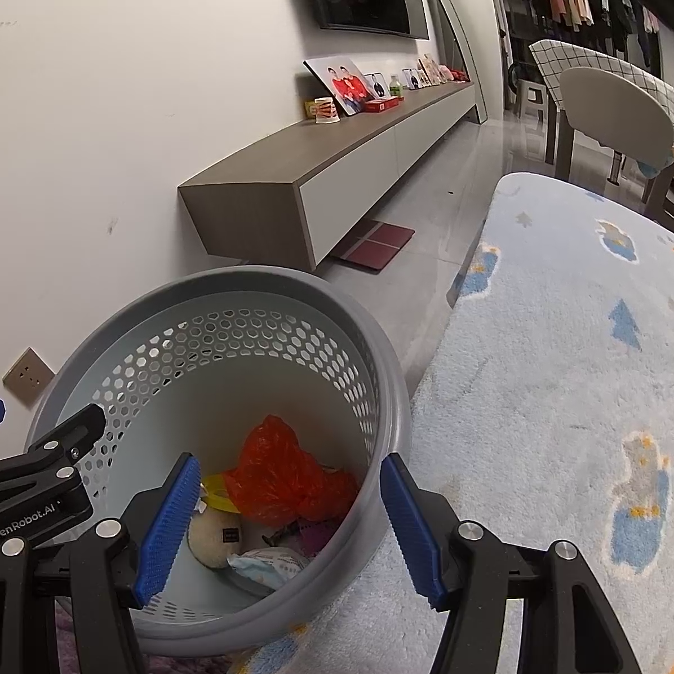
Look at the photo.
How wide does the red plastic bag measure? ~11 centimetres
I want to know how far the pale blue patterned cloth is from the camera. ~15 centimetres
